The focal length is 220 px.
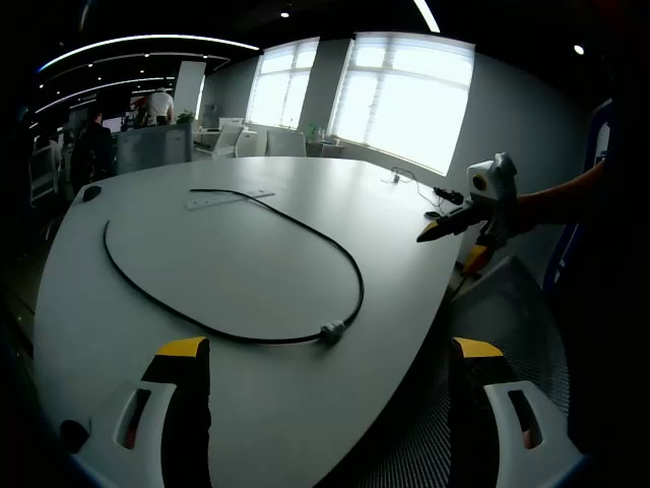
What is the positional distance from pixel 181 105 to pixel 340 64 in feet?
16.164

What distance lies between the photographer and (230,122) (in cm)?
291.5

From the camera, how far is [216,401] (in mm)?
157

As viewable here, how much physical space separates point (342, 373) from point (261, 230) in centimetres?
34.9

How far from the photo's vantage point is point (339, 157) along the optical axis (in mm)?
2856

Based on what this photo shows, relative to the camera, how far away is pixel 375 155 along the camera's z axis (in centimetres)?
258.9

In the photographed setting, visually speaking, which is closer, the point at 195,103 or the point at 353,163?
the point at 353,163

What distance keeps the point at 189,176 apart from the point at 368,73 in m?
2.876

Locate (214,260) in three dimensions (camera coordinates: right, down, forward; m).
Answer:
(-0.203, 0.025, 0.345)

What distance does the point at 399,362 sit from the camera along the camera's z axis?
250 millimetres

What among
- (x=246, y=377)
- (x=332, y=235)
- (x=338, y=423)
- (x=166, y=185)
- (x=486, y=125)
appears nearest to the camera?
(x=338, y=423)

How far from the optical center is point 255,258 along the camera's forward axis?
37.7 centimetres

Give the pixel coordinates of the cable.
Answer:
(319, 235)

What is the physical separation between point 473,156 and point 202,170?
2413 mm

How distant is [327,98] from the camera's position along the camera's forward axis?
2.774 metres

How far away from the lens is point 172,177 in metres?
0.670

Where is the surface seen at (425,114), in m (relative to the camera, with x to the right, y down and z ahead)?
(1.152, -1.587, 2.035)

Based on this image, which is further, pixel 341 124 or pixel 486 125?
pixel 341 124
